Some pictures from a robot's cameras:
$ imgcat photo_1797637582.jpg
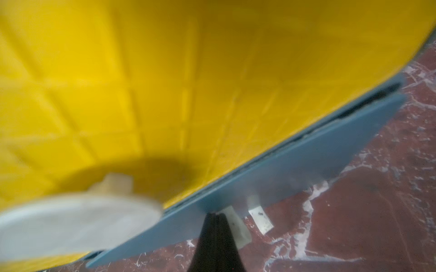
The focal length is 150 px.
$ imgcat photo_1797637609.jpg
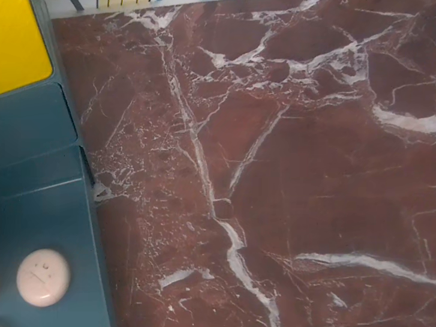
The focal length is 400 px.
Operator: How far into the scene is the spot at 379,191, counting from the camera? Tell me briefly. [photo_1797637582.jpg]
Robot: Roughly 5.7 inches from the viewpoint.
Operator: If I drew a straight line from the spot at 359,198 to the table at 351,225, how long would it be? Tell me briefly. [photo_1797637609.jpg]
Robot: Around 1.1 inches, point to point.
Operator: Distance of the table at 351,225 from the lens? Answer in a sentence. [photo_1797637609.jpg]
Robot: It's 16.0 inches away.
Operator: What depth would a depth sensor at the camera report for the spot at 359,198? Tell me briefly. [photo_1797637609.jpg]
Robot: Close to 16.6 inches.
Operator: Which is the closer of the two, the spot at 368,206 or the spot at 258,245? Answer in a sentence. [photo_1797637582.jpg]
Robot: It looks like the spot at 368,206 is nearer.
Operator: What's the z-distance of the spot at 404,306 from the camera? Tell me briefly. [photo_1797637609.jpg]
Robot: 14.7 inches.
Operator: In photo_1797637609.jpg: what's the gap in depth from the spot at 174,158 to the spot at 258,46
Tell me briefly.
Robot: Around 3.4 inches deeper.
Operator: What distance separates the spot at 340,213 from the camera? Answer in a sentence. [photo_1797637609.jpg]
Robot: Its depth is about 16.3 inches.
